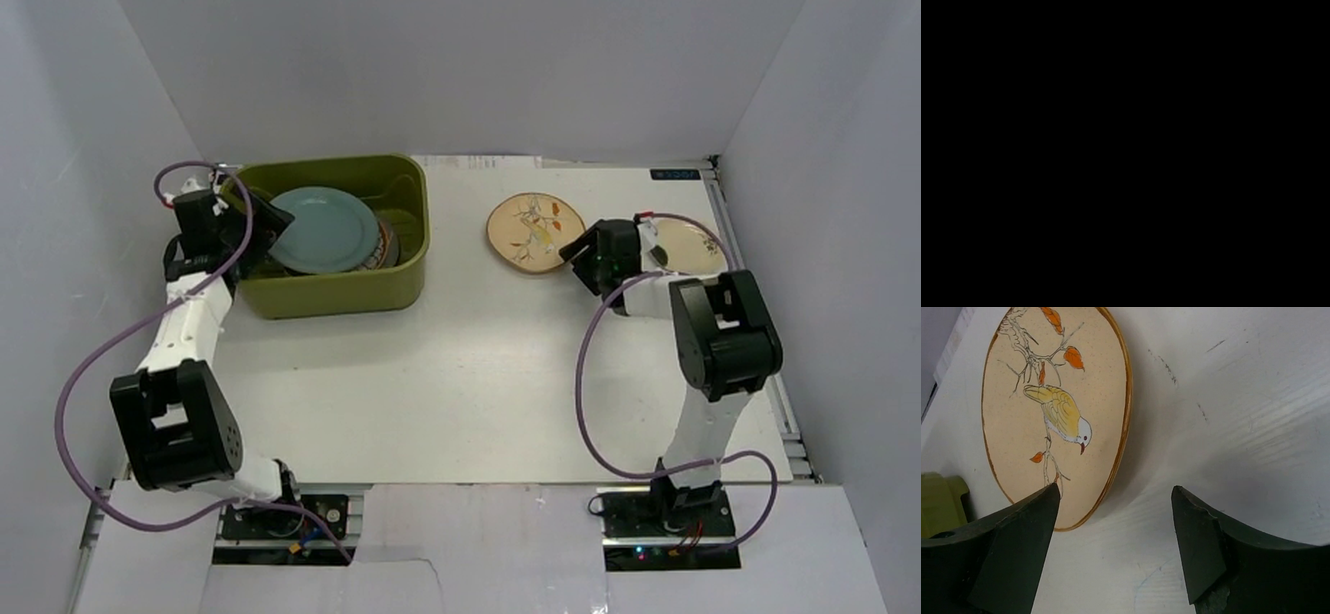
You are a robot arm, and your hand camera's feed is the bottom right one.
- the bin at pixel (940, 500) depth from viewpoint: 33.4 centimetres
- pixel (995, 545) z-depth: 7.8 centimetres
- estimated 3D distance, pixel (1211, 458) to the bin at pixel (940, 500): 35.6 centimetres
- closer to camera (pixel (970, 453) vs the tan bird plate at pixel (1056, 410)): The tan bird plate at pixel (1056, 410)
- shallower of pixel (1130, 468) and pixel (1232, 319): Pixel (1232, 319)
